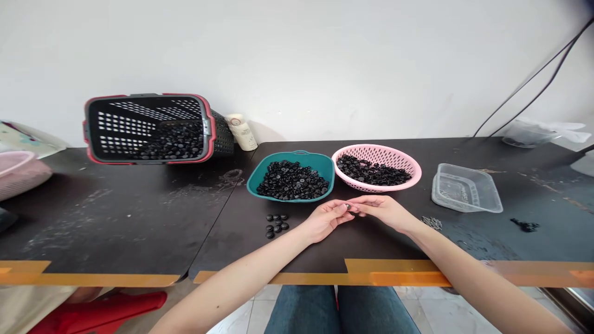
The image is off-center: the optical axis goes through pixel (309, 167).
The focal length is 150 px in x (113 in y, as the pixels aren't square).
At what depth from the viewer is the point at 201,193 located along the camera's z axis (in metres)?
0.446

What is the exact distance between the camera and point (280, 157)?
472 mm

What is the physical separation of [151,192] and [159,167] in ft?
0.525

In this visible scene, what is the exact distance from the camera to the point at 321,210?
1.050 ft

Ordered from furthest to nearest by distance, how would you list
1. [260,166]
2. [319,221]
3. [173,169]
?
[173,169] → [260,166] → [319,221]

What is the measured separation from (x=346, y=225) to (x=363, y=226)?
4.6 cm

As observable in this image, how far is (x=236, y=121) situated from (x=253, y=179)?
28.8cm

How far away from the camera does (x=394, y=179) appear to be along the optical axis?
40.5cm

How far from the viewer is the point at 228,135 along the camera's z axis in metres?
0.544

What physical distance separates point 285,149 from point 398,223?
1.809 feet

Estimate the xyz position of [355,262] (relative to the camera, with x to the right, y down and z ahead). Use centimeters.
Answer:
(8.8, 24.3, 28.2)

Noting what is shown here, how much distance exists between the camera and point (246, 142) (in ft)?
1.894

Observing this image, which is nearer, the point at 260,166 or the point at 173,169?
the point at 260,166

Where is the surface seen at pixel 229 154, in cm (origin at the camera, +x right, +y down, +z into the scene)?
(-32.6, -6.7, 59.9)

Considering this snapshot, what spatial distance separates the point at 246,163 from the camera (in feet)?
1.838

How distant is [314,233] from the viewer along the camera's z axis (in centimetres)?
28.5

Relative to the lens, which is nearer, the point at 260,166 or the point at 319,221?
the point at 319,221

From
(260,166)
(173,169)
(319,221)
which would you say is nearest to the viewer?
(319,221)

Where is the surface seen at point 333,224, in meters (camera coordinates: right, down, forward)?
(0.053, 0.170, 0.330)

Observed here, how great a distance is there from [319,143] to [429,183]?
44.6 cm

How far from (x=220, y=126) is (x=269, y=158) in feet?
0.767

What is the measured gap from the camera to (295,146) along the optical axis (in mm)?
674
